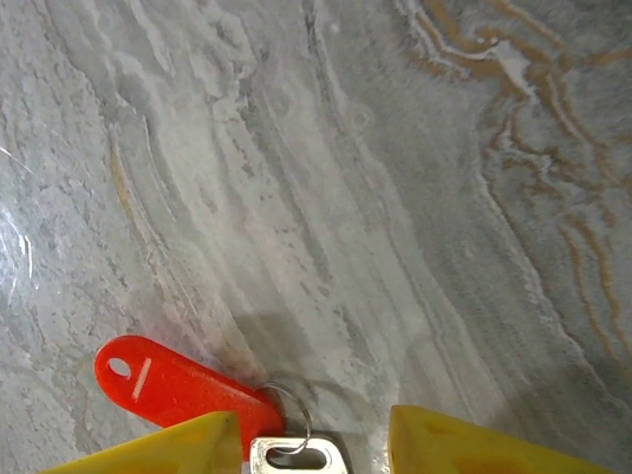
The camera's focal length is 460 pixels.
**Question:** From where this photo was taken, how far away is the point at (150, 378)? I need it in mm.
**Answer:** 109 millimeters

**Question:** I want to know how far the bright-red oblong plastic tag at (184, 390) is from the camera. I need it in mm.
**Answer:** 108 millimeters

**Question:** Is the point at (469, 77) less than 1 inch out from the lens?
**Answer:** no

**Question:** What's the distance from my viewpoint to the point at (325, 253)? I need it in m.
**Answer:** 0.096 meters

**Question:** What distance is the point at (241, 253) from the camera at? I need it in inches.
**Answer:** 4.0 inches

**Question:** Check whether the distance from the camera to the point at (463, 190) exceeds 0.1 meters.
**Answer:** no

